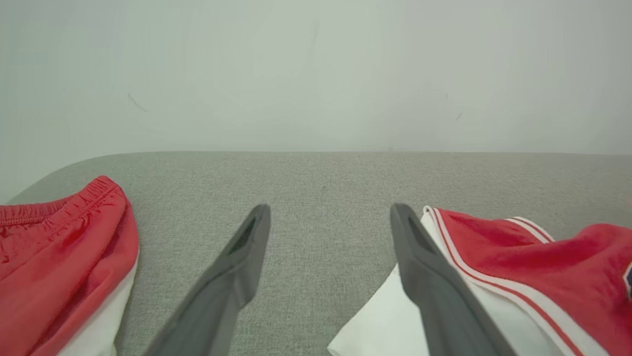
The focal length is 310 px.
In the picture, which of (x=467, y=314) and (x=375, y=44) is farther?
(x=375, y=44)

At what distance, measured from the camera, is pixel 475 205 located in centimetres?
29.4

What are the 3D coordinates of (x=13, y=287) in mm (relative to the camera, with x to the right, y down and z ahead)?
(-199, 72, 192)

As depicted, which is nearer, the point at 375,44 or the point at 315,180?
the point at 315,180

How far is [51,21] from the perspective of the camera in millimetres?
461

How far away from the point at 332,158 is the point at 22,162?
0.620 metres

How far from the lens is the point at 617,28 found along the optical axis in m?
0.459

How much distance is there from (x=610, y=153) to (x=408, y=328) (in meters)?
0.686

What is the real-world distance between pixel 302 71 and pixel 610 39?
0.519 m

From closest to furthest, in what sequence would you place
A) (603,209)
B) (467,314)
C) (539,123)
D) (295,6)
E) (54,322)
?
(467,314) < (54,322) < (603,209) < (295,6) < (539,123)

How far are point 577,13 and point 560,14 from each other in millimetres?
29

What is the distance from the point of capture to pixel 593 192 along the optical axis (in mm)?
325

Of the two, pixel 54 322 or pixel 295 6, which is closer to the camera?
pixel 54 322

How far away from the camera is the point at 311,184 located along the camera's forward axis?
32.4 centimetres

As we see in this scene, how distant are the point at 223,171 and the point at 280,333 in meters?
0.217

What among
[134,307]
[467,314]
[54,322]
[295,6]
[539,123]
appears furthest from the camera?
[539,123]

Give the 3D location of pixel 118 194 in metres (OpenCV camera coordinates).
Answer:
(-0.178, 0.015, 0.275)

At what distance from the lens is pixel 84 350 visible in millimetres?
154

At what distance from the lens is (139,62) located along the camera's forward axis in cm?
49.5

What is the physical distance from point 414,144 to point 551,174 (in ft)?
0.786

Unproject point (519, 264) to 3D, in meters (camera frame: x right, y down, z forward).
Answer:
(0.134, 0.057, 0.191)

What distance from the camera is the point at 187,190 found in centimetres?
31.9

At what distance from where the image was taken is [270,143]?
56.4cm
